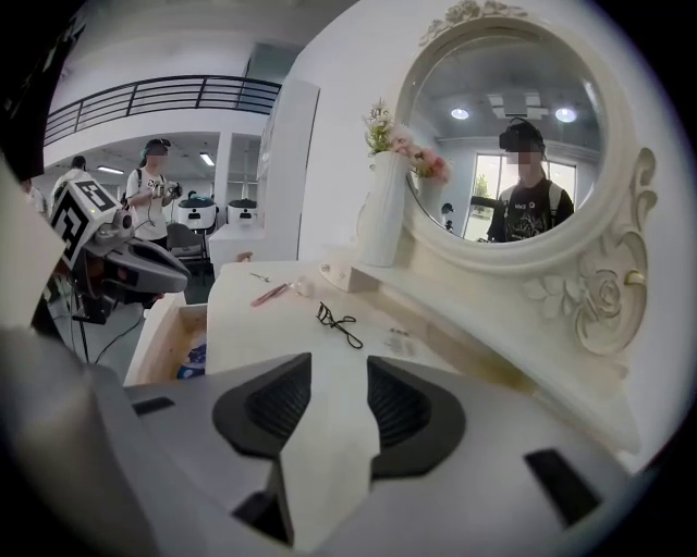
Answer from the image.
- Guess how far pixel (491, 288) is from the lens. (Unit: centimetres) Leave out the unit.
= 22.1
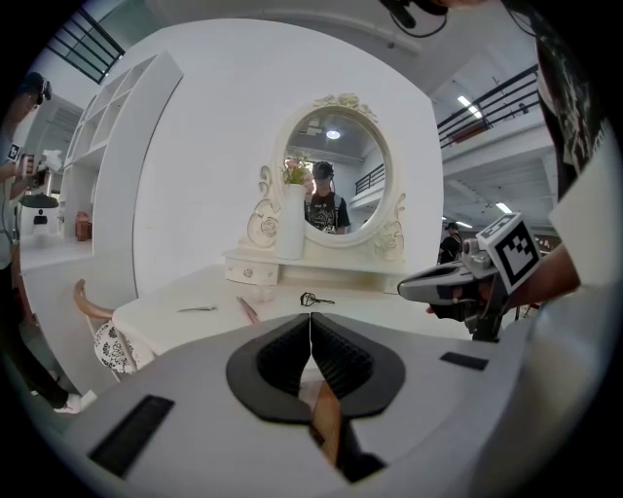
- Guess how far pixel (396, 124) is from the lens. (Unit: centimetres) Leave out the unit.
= 54.3
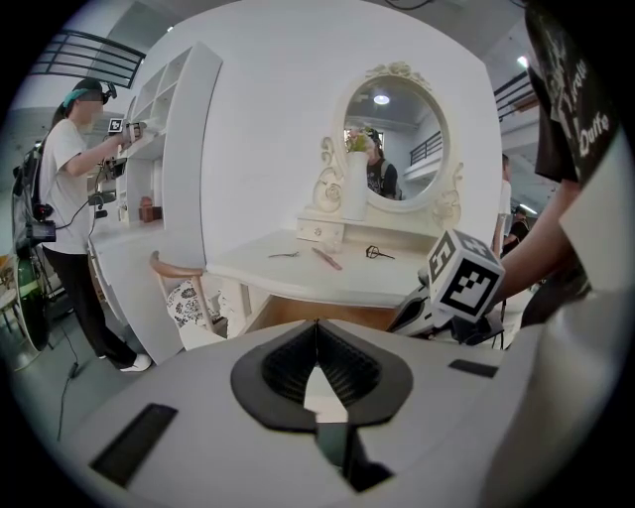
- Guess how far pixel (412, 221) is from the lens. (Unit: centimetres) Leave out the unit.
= 55.9
